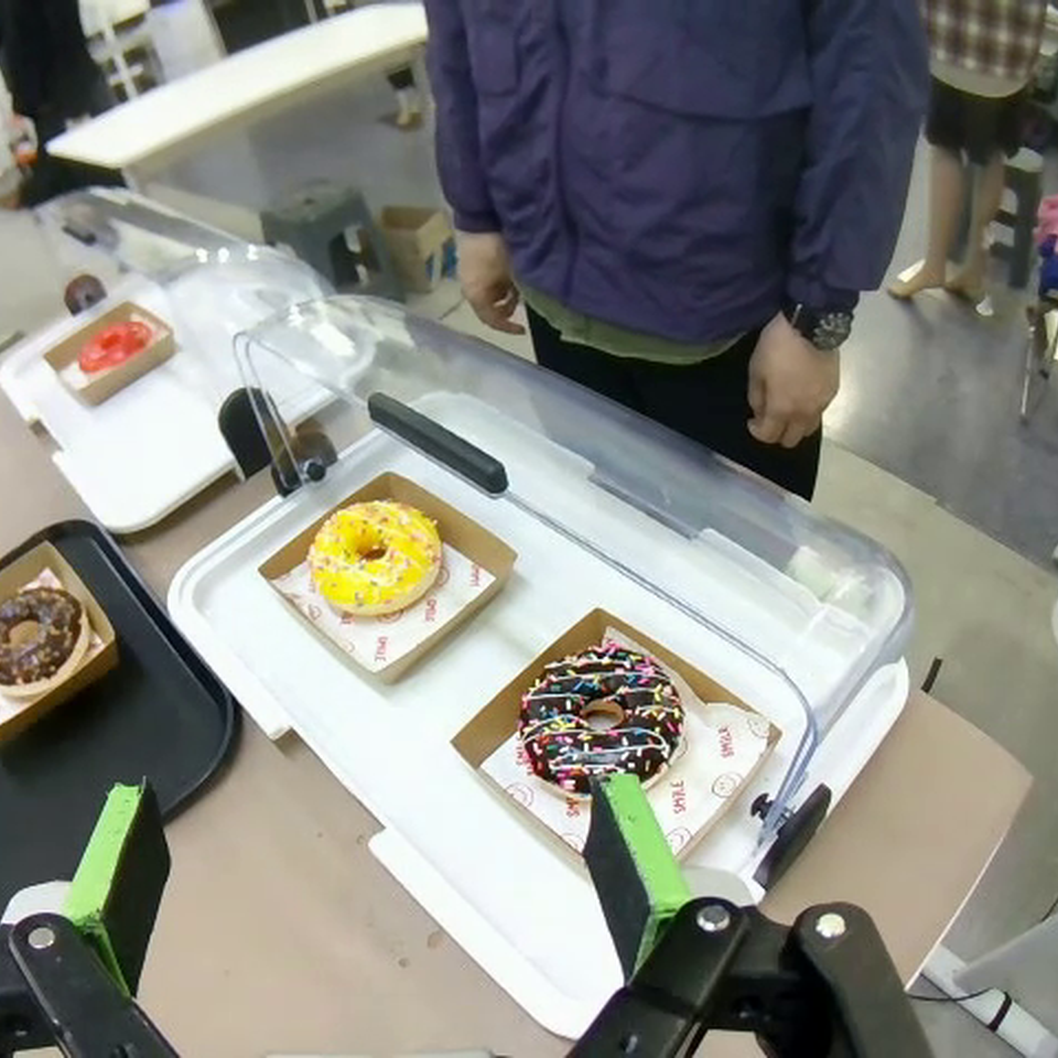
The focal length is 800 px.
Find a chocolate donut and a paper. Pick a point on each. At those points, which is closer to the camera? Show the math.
Chocolate donut: at (613, 682), depth ≈ 43.9 cm
Paper: at (373, 640), depth ≈ 53.1 cm
Comparison: 43.9 < 53.1
Closer: chocolate donut
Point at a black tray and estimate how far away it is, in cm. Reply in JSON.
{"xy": [7, 814], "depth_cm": 50.3}
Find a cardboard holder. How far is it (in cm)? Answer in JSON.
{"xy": [461, 530], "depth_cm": 56.2}
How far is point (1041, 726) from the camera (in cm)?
113.9
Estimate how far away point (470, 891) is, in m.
0.410
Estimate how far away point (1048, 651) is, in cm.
122.9
